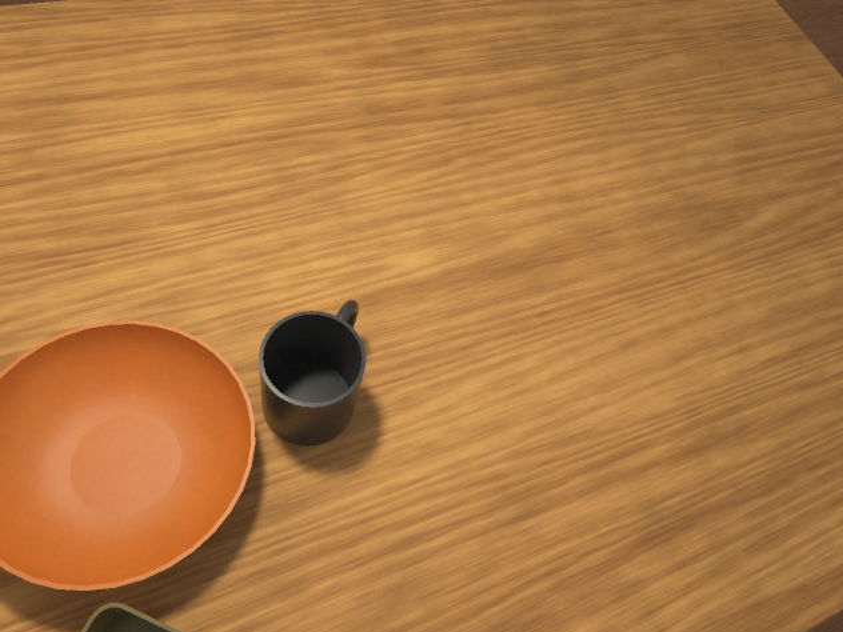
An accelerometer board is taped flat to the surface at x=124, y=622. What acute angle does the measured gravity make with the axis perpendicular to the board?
1 degree.
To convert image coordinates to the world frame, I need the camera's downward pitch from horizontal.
59 degrees.
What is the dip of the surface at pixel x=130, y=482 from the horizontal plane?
0 degrees.
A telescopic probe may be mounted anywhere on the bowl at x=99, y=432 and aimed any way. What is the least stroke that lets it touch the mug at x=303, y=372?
10 mm.
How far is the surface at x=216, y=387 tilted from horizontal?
52 degrees.
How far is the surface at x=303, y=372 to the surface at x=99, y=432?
162 mm.
